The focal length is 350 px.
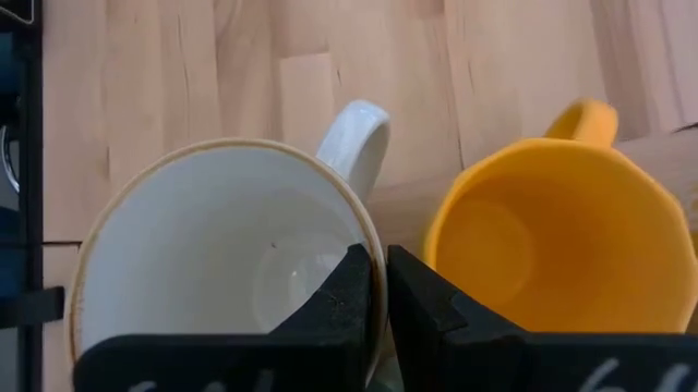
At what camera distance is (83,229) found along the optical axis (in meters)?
0.28

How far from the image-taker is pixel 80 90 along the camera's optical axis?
0.952 ft

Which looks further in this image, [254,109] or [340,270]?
[254,109]

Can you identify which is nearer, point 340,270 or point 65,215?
point 340,270

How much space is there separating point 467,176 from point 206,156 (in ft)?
0.29

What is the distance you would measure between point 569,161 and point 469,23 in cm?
19.3

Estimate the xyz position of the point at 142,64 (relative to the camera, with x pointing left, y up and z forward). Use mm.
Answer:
(168, 112, 289)

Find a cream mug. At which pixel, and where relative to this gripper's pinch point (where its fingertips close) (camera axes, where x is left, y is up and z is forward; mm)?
(219, 256), offset (59, -3, 27)

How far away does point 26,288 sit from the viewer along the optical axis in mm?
274

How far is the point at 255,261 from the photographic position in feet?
0.47

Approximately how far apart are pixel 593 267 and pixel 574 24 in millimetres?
214

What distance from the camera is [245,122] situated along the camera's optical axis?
279 millimetres

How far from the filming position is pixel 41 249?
10.96 inches

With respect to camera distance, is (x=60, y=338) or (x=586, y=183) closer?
(x=586, y=183)

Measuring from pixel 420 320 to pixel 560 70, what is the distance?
0.28 metres

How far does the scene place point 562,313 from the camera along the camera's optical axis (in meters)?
0.17

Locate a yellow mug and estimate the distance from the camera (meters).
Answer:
(545,233), 0.187 meters

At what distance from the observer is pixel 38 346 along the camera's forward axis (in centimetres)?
26.9

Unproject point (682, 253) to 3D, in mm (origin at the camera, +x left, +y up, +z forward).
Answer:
(-112, -18, 118)
